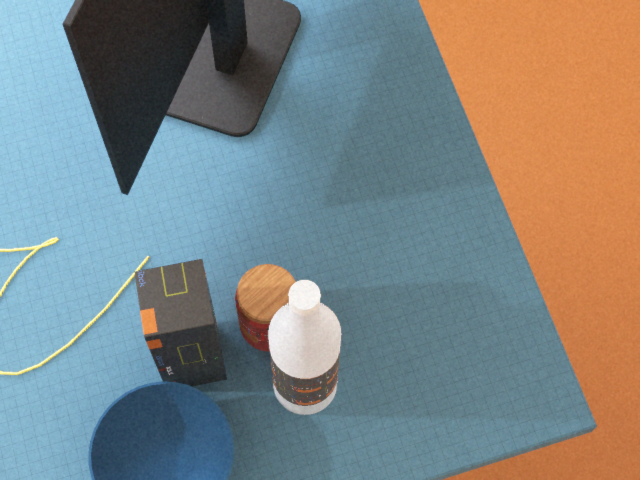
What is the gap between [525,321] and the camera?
1373 millimetres

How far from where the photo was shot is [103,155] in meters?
1.458

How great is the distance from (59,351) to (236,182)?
308 mm

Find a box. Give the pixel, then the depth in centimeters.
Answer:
(180, 323), 115.3 centimeters

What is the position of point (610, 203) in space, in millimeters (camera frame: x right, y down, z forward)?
(578, -73, 2231)

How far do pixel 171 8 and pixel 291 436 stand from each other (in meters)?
0.509

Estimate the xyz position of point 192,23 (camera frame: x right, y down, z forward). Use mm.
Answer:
(-152, -258, 1339)

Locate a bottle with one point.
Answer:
(304, 351)

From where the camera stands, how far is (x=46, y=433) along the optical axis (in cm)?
131.2

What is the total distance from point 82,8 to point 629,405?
1.415 meters

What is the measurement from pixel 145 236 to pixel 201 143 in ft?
0.485

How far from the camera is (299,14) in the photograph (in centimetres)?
153.6

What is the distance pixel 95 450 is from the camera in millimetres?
1259

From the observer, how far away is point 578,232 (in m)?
2.205

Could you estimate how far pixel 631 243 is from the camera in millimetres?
2197

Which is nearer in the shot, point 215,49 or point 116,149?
point 116,149

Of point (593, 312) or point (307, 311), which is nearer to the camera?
point (307, 311)

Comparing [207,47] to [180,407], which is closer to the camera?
[180,407]

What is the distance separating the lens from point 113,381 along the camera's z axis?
1338 mm
